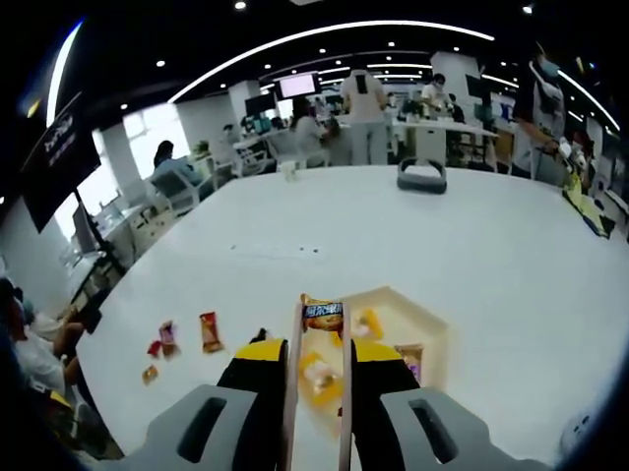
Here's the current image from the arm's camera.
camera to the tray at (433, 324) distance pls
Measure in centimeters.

around 23.0 centimeters

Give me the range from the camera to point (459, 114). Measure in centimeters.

around 245.9 centimeters

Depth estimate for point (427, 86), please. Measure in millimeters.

around 2561 millimeters

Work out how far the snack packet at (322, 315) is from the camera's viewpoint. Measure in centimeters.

around 12.3 centimeters

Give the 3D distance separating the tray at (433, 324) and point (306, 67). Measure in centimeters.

around 663.9 centimeters

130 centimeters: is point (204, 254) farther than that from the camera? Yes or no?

no

